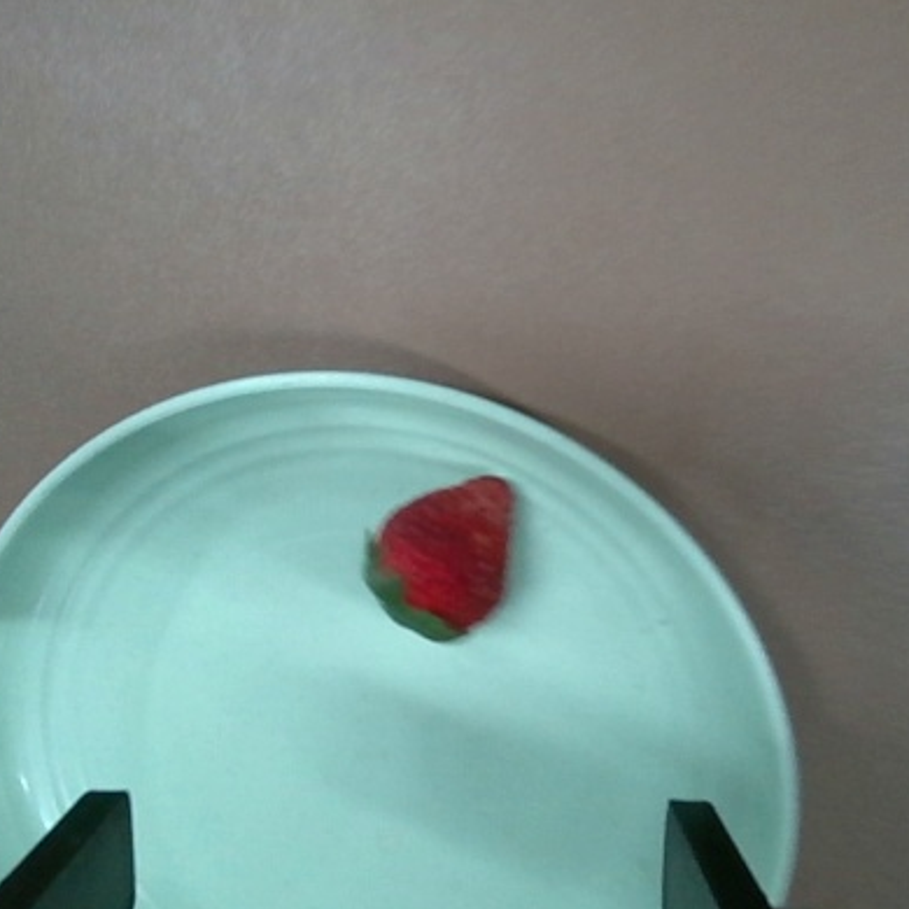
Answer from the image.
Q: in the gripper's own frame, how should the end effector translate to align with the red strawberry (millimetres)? Move 6 millimetres to the right and 49 millimetres up to align with the red strawberry.
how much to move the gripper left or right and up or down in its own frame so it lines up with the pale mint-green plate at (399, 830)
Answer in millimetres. The sideways and vertical offset from the gripper's axis to the pale mint-green plate at (399, 830) is 5 millimetres to the left and 27 millimetres down.
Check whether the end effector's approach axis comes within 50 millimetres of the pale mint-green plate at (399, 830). yes
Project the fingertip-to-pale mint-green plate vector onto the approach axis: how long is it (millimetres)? The pale mint-green plate is 66 millimetres ahead.
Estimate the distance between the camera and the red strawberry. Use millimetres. It's 191 millimetres away.
